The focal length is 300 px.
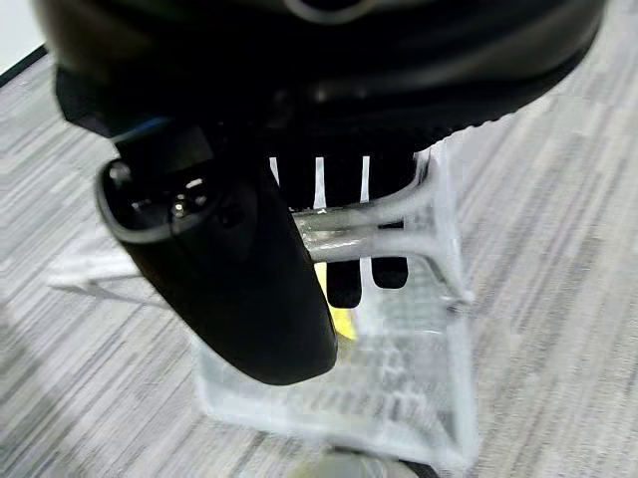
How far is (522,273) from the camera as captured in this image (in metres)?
0.608

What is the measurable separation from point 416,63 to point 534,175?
84.2 cm

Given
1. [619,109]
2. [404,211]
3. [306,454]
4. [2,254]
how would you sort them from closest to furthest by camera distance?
[404,211], [306,454], [619,109], [2,254]

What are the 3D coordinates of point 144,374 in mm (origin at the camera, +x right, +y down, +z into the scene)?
(-394, 288, 680)

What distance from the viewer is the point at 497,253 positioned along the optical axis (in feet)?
2.096

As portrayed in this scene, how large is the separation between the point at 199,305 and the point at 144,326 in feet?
2.679

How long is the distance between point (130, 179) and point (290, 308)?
42mm

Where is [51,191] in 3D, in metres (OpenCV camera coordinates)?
(-1.010, -0.214, 1.134)

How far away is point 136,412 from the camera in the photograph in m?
0.641

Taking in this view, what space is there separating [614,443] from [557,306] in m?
0.224

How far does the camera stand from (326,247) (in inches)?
3.79

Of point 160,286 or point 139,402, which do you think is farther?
point 139,402

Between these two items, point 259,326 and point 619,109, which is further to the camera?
point 619,109

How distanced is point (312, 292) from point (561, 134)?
3.160 ft

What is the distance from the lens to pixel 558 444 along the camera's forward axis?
464mm

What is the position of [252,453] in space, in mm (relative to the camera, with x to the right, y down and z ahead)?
(-120, 379, 552)

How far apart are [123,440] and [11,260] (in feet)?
2.623

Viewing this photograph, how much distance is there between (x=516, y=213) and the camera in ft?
2.215

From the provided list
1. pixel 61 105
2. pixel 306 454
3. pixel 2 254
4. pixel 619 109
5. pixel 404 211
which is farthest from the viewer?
pixel 2 254

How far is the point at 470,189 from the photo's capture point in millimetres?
733

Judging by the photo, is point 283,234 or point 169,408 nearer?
point 283,234

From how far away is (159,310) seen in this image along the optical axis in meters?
0.760

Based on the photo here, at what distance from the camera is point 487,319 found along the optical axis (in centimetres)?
57.9
